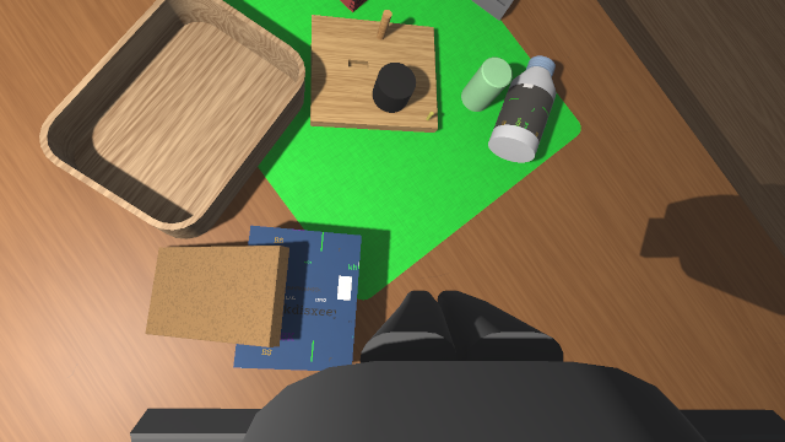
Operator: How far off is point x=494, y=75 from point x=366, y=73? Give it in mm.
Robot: approx. 135 mm
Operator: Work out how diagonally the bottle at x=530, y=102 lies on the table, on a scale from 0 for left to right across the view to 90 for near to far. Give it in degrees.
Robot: approx. 68 deg
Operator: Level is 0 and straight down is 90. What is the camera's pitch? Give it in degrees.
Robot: approx. 74 deg
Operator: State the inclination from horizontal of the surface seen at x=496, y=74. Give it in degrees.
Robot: approx. 0 deg
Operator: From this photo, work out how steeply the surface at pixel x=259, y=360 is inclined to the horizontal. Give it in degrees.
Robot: approx. 0 deg
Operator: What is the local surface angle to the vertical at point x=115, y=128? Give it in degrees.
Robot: approx. 90 deg
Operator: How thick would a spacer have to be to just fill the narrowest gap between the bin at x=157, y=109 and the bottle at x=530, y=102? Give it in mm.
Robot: approx. 200 mm
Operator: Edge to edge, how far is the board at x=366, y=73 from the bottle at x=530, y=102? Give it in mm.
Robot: approx. 57 mm
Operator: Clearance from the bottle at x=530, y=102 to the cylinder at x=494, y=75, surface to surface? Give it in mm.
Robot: approx. 11 mm
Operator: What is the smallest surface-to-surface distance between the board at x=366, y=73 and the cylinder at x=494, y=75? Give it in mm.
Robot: approx. 33 mm
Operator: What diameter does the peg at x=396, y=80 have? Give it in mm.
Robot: approx. 40 mm
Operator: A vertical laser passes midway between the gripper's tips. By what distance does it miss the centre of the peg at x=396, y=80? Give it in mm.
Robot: approx. 235 mm
